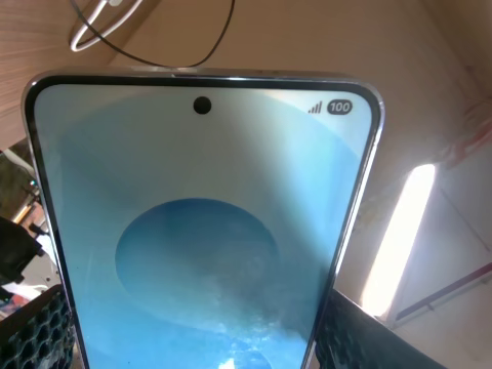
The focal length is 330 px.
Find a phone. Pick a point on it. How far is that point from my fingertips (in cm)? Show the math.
Where the fingertips would meet: at (193, 303), depth ≈ 9.5 cm
Phone: at (202, 167), depth ≈ 7.1 cm
Forward = object depth - fingertip depth = 7.1 - 9.5 = -2.4 cm
Right of the fingertips ≈ 0.2 cm
Down from the fingertips ≈ -3.8 cm
Distance = √(forward² + right² + down²) = √((-2.4)² + 0.2² + (-3.8)²) = 4.5 cm
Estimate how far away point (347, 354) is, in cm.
7.5
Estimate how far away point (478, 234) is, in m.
1.955
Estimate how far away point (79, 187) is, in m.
0.073
